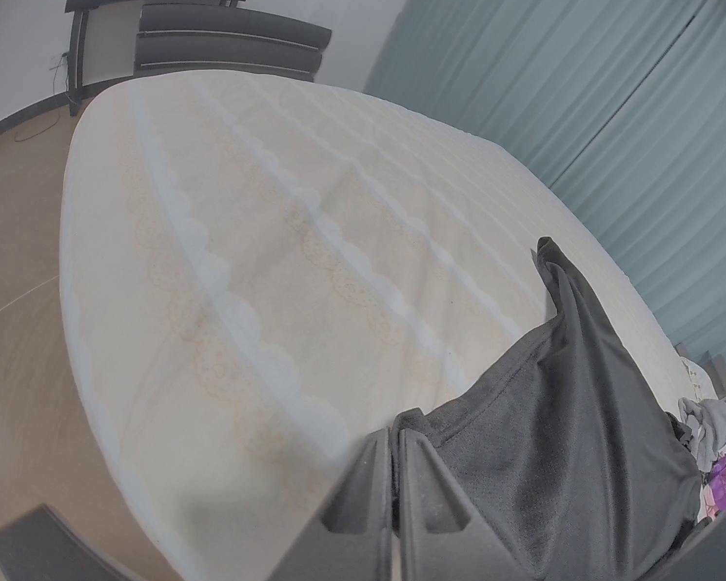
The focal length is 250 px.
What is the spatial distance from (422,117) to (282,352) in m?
0.715

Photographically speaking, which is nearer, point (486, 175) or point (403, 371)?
point (403, 371)

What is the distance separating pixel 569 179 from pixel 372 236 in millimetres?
1564

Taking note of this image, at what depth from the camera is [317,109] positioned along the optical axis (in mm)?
300

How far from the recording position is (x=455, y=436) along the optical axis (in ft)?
0.334

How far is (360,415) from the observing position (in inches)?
3.92

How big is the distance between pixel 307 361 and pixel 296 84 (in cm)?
44.2

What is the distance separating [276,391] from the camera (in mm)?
94

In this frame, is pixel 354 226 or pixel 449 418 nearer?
pixel 449 418

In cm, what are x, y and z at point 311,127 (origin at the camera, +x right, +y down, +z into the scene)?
(-6.0, -17.9, 25.3)

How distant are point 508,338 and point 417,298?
7.8 cm

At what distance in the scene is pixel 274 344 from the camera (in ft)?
0.346

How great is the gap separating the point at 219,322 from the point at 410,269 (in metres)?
0.117

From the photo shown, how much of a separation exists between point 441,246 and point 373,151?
0.149m

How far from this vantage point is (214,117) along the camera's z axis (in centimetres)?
20.0

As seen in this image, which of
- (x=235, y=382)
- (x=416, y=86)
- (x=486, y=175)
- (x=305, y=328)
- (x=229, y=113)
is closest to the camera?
(x=235, y=382)

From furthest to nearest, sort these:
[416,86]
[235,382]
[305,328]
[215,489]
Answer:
[416,86] → [305,328] → [235,382] → [215,489]

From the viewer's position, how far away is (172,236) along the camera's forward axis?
11.5 centimetres

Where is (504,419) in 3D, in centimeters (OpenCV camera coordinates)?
(7.9, 7.3, 11.8)

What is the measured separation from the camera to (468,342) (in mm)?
147

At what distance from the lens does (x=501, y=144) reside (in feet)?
4.210

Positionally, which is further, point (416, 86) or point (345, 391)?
point (416, 86)

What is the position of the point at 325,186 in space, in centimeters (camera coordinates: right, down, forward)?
(-3.0, -8.0, 18.8)
